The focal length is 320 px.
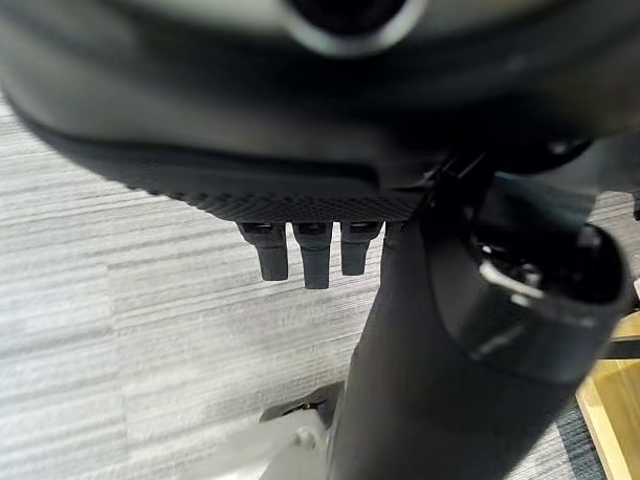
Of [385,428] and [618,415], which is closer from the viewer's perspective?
[385,428]

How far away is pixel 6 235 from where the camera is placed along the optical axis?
523 mm

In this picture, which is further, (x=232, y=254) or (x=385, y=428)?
(x=232, y=254)

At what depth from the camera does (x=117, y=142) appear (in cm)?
6.1

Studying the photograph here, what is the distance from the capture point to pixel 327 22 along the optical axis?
0.046m

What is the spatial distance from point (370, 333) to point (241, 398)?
1.650 ft

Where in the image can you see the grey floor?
(128, 305)

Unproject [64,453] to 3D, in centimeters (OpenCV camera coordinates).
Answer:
(-37.9, 31.7, 47.6)

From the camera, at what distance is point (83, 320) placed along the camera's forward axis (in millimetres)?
510

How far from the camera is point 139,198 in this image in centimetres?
55.0

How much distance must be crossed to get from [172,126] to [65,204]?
2.017ft

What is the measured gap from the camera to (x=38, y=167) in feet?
1.790

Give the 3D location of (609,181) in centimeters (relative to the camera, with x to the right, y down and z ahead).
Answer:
(5.6, -1.1, 5.8)

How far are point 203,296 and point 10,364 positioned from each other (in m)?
0.290

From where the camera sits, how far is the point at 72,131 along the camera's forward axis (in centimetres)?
5.9

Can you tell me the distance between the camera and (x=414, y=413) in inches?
2.77

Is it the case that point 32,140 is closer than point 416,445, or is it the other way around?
point 416,445

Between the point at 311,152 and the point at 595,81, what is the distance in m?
0.047
